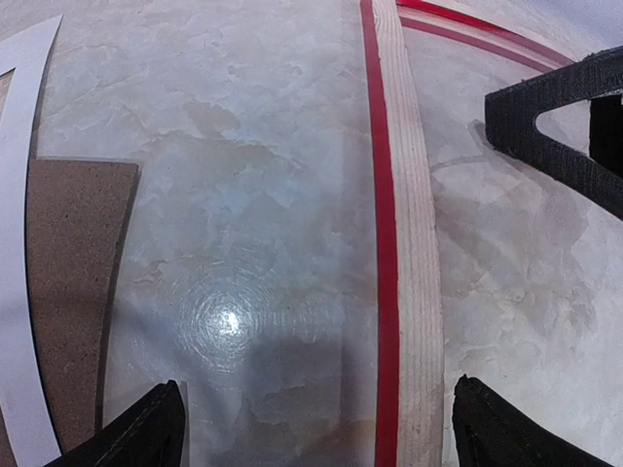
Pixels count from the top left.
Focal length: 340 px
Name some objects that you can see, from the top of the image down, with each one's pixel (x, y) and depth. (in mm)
red strip: [451, 16], 177 mm
red strip: [459, 37], 186 mm
wooden strip: [486, 41], 187 mm
wooden strip: [568, 53], 192 mm
brown board: [78, 213], 112 mm
wooden strip: [421, 383], 94 mm
red strip: [386, 433], 96 mm

